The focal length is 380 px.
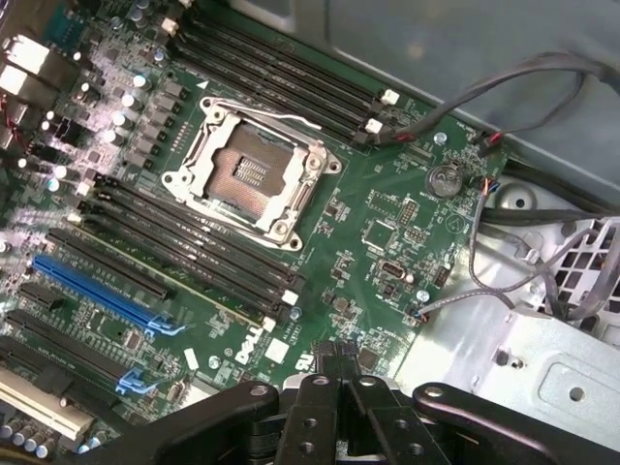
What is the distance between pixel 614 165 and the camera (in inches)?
8.25

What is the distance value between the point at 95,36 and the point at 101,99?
0.04 metres

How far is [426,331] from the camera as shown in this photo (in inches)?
10.04

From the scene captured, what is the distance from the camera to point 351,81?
24.3cm

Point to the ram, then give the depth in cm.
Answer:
(199, 263), 24.4 cm

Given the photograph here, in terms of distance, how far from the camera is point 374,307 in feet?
0.80

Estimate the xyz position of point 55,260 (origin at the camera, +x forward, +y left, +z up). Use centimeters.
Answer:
(25.5, 17.1, -1.5)

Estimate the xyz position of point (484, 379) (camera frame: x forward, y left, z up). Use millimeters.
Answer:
(163, -76, -61)

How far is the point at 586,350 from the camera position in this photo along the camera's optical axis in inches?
6.25

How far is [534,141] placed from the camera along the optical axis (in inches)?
9.07

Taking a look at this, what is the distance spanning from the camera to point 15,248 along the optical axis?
0.26 metres

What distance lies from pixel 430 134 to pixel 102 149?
0.716 ft

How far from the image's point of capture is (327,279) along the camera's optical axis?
0.808 feet

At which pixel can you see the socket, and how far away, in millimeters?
[252,170], 248 millimeters

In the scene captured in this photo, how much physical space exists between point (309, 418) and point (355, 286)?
0.534ft

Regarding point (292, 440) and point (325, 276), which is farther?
point (325, 276)

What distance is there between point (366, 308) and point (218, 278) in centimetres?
9.7

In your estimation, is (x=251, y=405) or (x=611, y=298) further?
(x=611, y=298)
